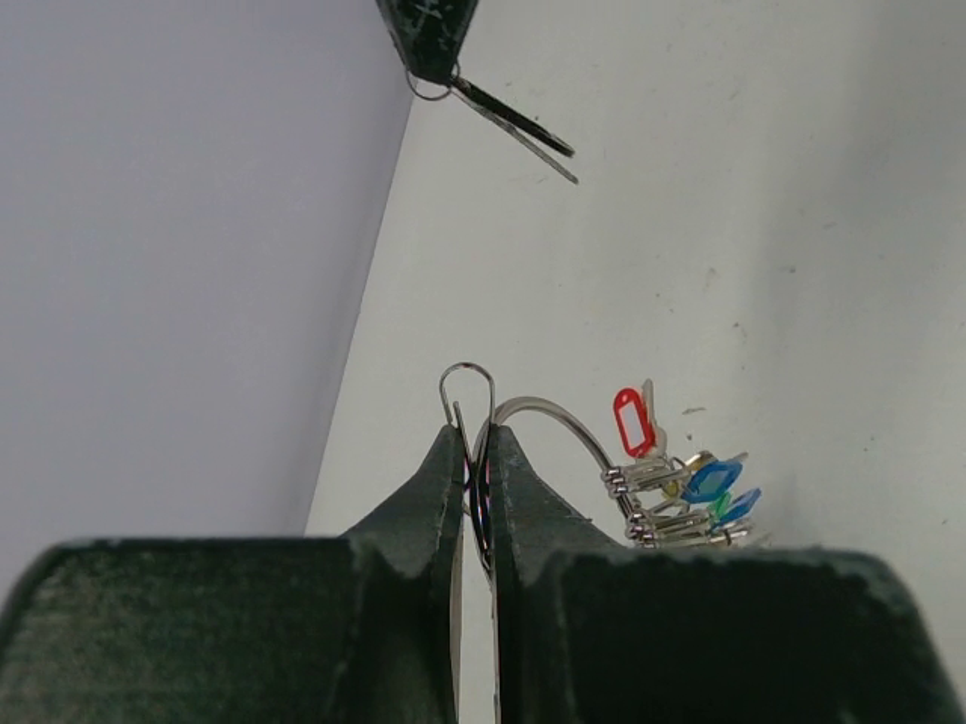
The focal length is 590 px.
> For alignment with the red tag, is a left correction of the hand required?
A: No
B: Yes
A
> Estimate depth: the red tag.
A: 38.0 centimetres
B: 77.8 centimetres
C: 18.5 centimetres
A
